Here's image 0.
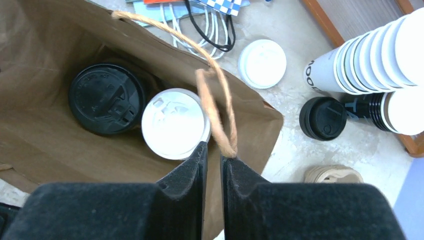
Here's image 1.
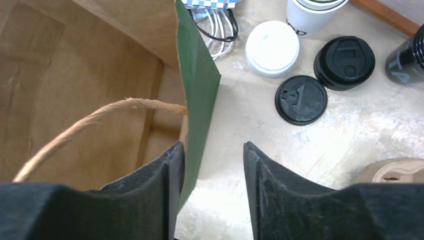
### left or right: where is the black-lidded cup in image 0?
left

